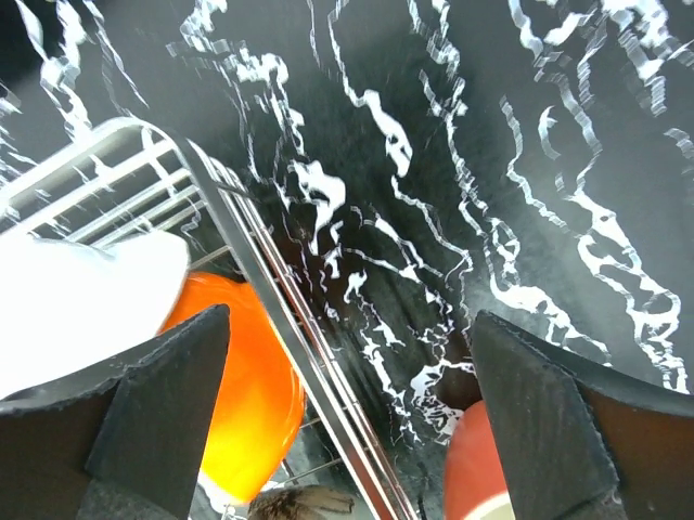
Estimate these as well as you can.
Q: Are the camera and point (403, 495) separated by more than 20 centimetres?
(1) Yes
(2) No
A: 1
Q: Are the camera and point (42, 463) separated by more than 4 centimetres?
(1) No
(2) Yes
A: 2
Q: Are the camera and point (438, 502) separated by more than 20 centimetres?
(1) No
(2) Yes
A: 2
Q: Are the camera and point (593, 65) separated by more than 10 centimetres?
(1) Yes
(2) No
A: 1
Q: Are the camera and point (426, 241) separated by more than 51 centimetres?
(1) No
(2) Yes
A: 1
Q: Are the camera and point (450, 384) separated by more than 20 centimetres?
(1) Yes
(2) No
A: 1
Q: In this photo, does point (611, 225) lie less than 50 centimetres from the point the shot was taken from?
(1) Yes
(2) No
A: 1
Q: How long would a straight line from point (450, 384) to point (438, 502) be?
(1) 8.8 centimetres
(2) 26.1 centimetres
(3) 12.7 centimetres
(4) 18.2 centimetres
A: 1
